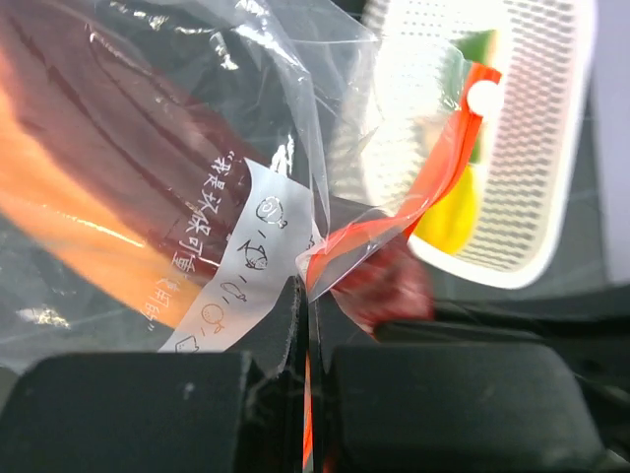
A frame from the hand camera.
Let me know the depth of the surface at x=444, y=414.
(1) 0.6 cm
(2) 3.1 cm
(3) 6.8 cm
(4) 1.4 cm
(2)
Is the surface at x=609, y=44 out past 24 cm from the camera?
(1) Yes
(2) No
(1)
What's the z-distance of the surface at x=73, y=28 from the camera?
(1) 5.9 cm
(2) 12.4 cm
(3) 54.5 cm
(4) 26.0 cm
(4)
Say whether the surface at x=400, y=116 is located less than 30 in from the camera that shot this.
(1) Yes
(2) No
(1)
